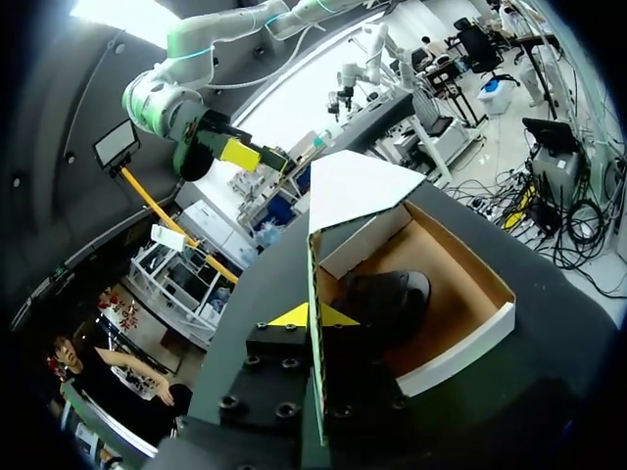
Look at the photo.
Would you say point (144, 173) or point (178, 127) is farther from the camera? Answer in a sentence.
It's point (144, 173).

ok so point (297, 67) and point (388, 103), which one is further away from the camera in this shot
Answer in a sentence.
That's point (297, 67).

Straight-line distance, point (297, 67) to point (232, 305)? Tell me briefly.
roughly 509.0 cm

Tell me how far into the scene point (388, 234) sits, measured from the camera. Tell me briefly.
25.6 cm.

In this picture, how far from the camera is point (404, 308)? Tell me briefly.
15.3 cm, roughly.

Range to point (232, 305)? Answer in a sentence.
Point (232, 305) sits about 60.1 cm away.

